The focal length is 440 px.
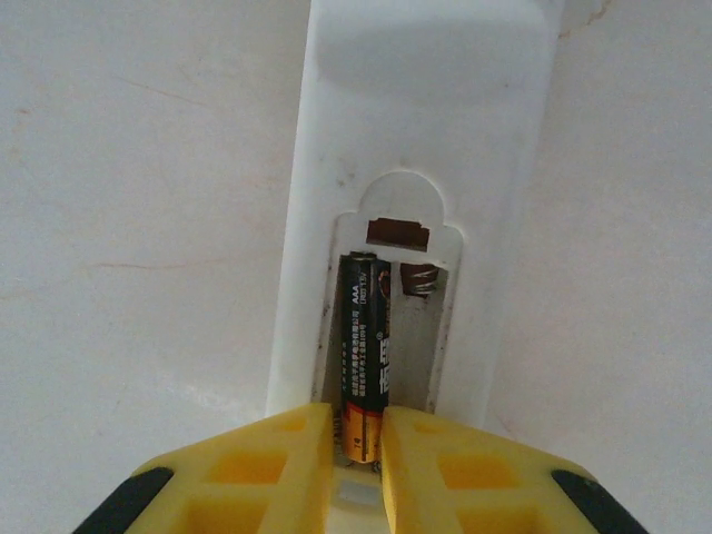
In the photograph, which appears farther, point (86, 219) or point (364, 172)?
point (86, 219)

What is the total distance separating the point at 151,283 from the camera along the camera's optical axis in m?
0.113

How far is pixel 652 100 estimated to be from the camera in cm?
9.4

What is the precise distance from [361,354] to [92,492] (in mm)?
95

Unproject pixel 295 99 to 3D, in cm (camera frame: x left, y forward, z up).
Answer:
(1.4, 10.4, 4.0)

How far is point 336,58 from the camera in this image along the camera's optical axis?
0.084 metres

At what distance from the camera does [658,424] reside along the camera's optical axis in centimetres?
10.1

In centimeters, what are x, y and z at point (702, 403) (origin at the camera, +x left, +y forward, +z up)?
(-8.0, 9.9, -3.1)

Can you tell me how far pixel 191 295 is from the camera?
0.112 meters

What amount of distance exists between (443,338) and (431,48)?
55mm

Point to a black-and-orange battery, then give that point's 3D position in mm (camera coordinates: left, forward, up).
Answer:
(365,334), at (-2, 86, -13)

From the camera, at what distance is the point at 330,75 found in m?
0.084

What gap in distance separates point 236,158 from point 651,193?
9.6cm

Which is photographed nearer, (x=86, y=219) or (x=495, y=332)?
(x=495, y=332)

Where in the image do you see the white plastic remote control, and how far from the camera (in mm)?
(423, 134), 83 mm

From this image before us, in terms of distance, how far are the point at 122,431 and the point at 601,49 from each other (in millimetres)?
151

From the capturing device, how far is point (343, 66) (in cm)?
8.4

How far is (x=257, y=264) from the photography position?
0.357ft

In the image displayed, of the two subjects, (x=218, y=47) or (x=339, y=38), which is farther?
(x=218, y=47)
